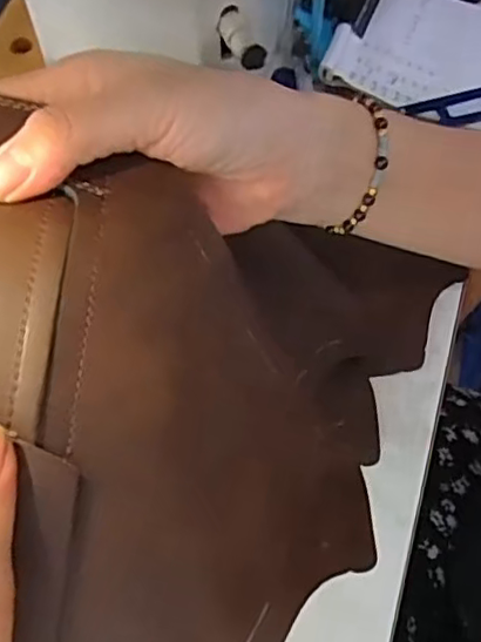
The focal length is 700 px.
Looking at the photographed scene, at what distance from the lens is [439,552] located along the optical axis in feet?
1.57

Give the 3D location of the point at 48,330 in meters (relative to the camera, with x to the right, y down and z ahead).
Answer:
(-0.054, 0.003, 0.202)

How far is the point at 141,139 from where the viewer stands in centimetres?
23.0

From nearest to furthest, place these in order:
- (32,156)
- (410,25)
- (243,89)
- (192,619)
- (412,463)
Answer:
(192,619)
(32,156)
(243,89)
(412,463)
(410,25)

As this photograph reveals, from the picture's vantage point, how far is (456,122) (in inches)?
17.31

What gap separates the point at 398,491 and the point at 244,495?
6.44 inches

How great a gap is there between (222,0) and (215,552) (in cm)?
29.8

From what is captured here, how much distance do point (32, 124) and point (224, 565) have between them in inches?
5.59

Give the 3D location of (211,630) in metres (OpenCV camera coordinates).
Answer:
(-0.008, 0.084, 0.188)

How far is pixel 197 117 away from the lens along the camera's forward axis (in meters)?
0.23

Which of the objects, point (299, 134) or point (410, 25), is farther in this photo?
point (410, 25)

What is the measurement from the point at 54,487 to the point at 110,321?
0.05 metres

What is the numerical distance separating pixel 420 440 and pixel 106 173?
0.21 metres

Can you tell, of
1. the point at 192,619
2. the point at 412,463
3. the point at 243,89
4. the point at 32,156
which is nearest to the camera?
the point at 192,619

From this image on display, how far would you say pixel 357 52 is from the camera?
1.493 ft

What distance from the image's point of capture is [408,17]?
0.47 meters

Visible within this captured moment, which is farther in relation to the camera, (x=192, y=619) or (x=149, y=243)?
(x=149, y=243)

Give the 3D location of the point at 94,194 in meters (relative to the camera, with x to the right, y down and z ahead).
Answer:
(-0.046, -0.040, 0.229)

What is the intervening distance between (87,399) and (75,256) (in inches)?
1.74

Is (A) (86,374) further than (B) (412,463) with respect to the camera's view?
No

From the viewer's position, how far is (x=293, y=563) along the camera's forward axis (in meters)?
0.20

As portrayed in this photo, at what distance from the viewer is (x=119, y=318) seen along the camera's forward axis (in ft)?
0.68

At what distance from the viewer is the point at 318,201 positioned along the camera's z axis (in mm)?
284
